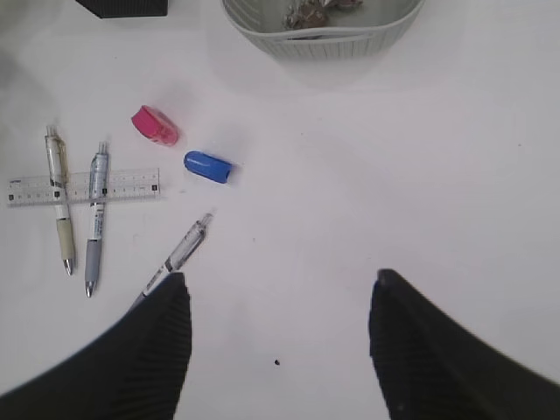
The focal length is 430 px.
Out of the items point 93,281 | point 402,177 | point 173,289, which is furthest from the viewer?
point 93,281

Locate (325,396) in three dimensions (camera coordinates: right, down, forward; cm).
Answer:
(3.9, 18.0, 38.3)

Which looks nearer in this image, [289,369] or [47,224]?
[289,369]

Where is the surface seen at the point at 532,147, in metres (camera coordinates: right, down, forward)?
(0.208, -0.038, 0.360)

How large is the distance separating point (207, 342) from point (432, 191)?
246 mm

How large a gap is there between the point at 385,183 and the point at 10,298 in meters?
0.388

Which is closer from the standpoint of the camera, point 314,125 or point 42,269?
point 314,125

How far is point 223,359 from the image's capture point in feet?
1.312

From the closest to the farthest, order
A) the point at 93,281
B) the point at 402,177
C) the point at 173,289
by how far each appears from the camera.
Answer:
the point at 173,289 → the point at 402,177 → the point at 93,281

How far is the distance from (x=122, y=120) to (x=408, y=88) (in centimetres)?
27.2

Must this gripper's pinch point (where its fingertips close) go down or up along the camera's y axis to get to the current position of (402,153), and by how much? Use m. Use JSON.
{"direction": "up", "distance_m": 0.061}

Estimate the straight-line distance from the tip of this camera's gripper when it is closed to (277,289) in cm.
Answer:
27.9

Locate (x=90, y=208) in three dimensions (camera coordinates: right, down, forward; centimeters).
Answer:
(-18.5, 1.5, 41.9)

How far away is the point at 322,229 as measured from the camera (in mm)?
387

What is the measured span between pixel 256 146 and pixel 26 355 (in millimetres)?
314

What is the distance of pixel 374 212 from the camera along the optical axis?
0.380m

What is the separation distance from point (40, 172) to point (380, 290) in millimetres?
425

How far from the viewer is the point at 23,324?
436mm

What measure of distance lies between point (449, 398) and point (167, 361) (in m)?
0.060

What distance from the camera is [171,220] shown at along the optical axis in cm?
41.1

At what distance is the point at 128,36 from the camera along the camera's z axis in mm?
425

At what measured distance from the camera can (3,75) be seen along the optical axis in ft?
1.466

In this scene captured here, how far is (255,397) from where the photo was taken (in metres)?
0.394

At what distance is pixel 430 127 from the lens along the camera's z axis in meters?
0.374

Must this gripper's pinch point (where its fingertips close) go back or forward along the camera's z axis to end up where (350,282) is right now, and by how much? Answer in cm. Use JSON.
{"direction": "forward", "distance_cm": 26.1}

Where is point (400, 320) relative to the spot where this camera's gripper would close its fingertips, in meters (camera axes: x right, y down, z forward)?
(0.027, 0.002, -0.027)

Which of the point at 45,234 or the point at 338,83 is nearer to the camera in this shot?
the point at 338,83
